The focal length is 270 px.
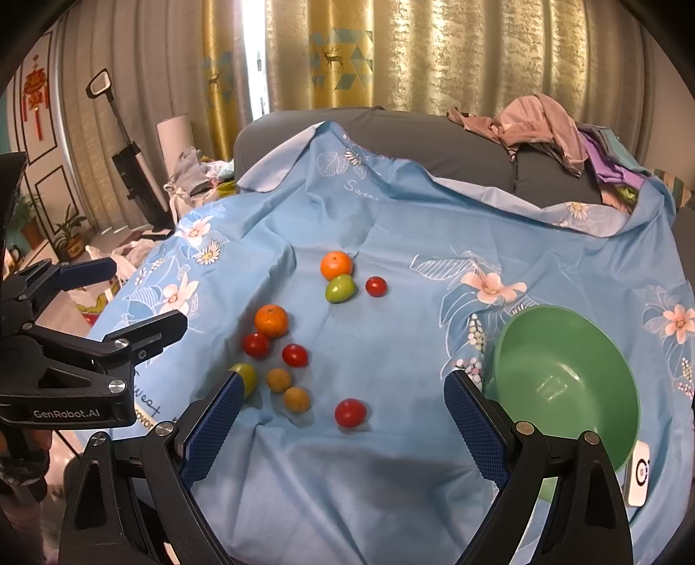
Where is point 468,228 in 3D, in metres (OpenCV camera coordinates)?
(0.247, -0.141, 0.491)

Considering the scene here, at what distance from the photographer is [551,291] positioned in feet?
1.181

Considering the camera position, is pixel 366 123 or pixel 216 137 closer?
pixel 366 123

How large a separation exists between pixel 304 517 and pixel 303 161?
678mm

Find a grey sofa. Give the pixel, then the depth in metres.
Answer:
[390,134], 0.543 metres

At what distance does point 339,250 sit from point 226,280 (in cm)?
18.3

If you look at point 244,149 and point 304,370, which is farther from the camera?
point 244,149

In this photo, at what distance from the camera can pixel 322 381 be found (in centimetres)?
27.7

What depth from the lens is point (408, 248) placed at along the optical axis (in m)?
0.426

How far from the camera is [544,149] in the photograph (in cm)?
45.2

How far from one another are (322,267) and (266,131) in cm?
50.8

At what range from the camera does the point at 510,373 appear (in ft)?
0.853

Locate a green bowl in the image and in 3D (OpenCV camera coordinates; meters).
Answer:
[565,381], at (0.270, 0.103, 0.236)

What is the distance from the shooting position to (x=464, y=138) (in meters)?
0.517

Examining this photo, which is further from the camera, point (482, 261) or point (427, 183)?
point (427, 183)

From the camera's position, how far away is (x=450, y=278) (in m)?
0.363

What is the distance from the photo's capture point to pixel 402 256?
15.17 inches

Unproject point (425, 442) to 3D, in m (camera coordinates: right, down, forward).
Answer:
(0.071, 0.130, 0.208)

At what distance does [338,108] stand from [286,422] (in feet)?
2.522
